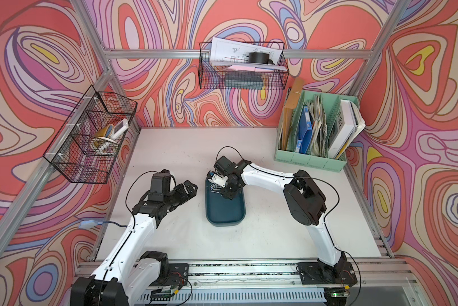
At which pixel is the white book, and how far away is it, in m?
(350, 121), 0.884 m
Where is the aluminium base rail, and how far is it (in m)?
(233, 282), 0.739 m
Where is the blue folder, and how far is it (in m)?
(306, 129), 0.918 m
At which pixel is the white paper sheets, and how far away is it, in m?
(223, 52), 0.874 m
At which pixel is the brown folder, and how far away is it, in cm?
(294, 96), 87.9 cm
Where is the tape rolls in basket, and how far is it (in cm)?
(110, 132), 76.9 cm
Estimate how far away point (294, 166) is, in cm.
105.6
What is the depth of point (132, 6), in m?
0.790
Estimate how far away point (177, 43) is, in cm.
90.1
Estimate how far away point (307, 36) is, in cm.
88.6
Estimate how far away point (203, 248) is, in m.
0.833
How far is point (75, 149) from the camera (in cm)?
71.7
